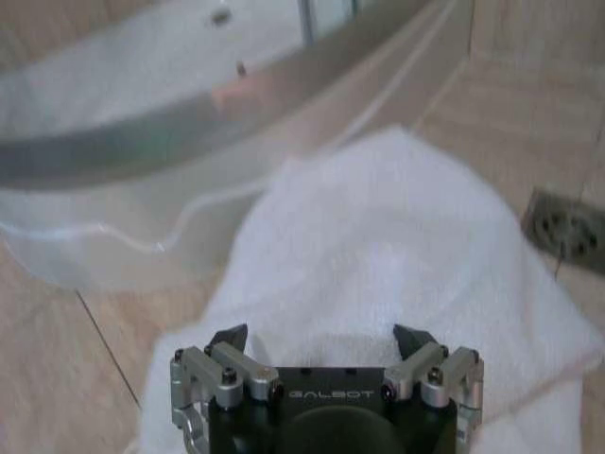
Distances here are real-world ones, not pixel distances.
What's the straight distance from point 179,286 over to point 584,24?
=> Roughly 797 mm in a straight line.
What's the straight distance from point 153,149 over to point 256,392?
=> Roughly 300 mm in a straight line.
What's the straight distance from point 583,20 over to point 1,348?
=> Roughly 1058 mm in a straight line.
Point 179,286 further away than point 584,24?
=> No.
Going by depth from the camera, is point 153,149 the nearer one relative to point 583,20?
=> Yes.
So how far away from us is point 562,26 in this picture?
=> Around 601 mm.
